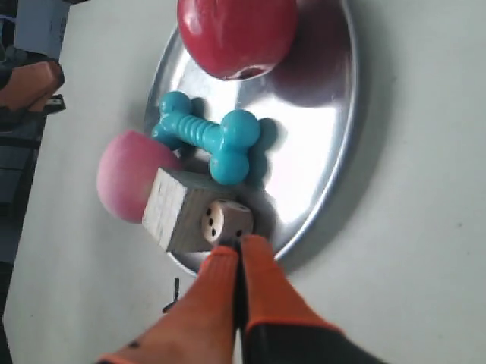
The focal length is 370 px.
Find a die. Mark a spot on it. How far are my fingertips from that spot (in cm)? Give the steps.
Where the fingertips would meet: pixel (240, 265), depth ~ 12.0 cm
Die: pixel (226, 220), depth ~ 26.4 cm
Ahead = object depth - fingertip depth = 26.4 - 12.0 = 14.4 cm
Right of the fingertips ~ -1.0 cm
Down from the fingertips ~ 0.6 cm
Total distance = sqrt(ahead**2 + right**2 + down**2) = sqrt(14.4**2 + (-1.0)**2 + 0.6**2) = 14.4 cm
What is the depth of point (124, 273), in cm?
43.9
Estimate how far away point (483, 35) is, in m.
0.183
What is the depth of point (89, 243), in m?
0.538
